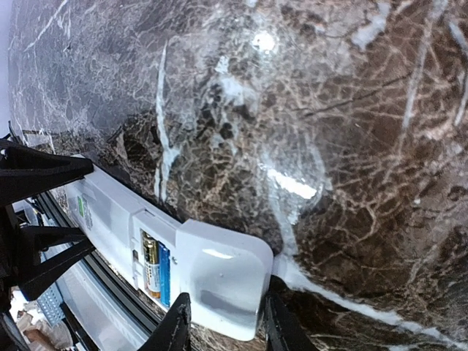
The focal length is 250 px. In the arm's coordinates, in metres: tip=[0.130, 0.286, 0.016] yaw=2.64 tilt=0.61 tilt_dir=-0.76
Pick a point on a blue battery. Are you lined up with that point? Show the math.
Blue battery: at (164, 252)
Where the gripper would land, going straight down: (228, 303)
Error right in the image ≈ -0.032 m
Error up in the image ≈ 0.013 m
Image right, in the arm's axes = (cos(yaw), sin(yaw)) = (cos(2.64), sin(2.64)) = (-0.877, 0.481)
Image up, in the arm's axes = (-sin(yaw), cos(yaw)) = (-0.481, -0.877)
Move = error right × image right + error up × image up = -0.032 × (-0.877, 0.481) + 0.013 × (-0.481, -0.877) = (0.022, -0.027) m
Target = tip + move = (0.130, 0.286) + (0.022, -0.027) = (0.152, 0.259) m
Length of the move = √(0.022² + (-0.027)²) = 0.035 m
Lined up (within 0.02 m)? 0.035 ≥ 0.02, so no
